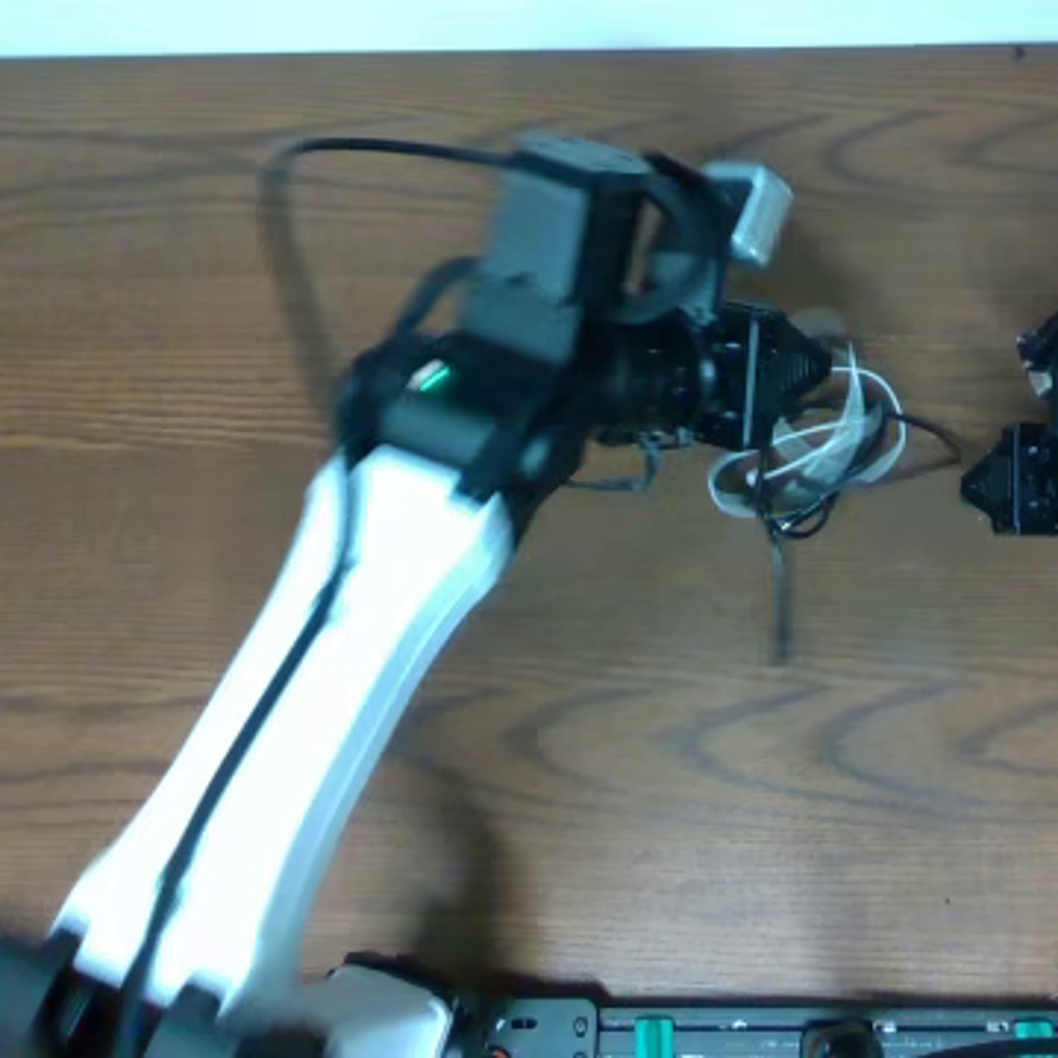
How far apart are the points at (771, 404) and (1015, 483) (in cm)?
18.1
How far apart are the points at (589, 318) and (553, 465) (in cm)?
9.8
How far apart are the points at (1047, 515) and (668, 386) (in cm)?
28.6
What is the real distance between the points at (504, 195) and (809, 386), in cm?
22.4
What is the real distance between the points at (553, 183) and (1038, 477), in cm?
37.9
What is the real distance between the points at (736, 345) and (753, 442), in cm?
4.5
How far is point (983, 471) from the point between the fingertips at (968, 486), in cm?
2.6
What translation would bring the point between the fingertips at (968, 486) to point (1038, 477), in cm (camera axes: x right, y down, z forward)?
2.3, -0.2, -10.2
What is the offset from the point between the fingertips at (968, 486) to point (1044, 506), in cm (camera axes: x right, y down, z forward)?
2.7, 1.5, -10.0
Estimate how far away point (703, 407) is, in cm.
62.8
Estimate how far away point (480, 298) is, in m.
0.542
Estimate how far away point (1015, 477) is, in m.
0.777
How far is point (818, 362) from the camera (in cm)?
69.9
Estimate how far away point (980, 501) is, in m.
0.863
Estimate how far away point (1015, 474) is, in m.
0.777
